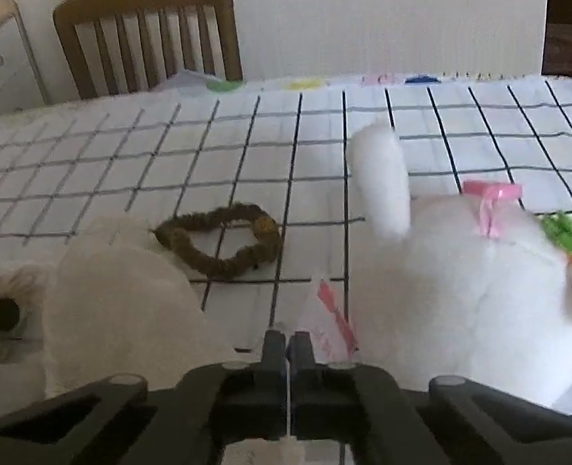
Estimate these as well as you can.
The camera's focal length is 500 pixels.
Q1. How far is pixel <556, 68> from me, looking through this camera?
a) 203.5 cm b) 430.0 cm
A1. a

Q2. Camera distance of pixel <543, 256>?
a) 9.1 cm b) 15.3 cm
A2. b

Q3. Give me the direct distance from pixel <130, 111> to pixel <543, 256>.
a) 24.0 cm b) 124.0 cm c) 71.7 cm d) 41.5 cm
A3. d

